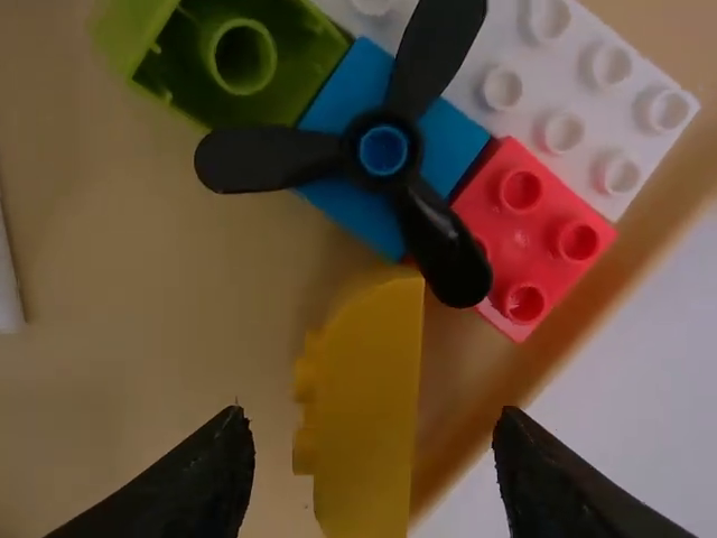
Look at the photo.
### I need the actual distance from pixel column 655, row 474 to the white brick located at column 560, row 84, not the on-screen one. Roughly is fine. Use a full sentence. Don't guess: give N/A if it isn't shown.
Pixel column 655, row 474 and the white brick located at column 560, row 84 sit about 5 inches from each other.

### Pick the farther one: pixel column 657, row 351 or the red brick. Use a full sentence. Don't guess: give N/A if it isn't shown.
Of pixel column 657, row 351 and the red brick, the one sitting further away is pixel column 657, row 351.

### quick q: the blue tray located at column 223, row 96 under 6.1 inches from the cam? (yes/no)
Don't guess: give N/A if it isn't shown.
N/A

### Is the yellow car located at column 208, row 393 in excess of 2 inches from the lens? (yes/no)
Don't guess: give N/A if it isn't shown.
N/A

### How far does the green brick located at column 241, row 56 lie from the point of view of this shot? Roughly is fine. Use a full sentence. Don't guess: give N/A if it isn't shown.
As far as I can tell, the green brick located at column 241, row 56 is 3 inches from the camera.

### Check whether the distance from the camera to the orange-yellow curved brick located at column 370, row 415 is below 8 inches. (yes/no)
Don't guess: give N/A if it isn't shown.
Yes.

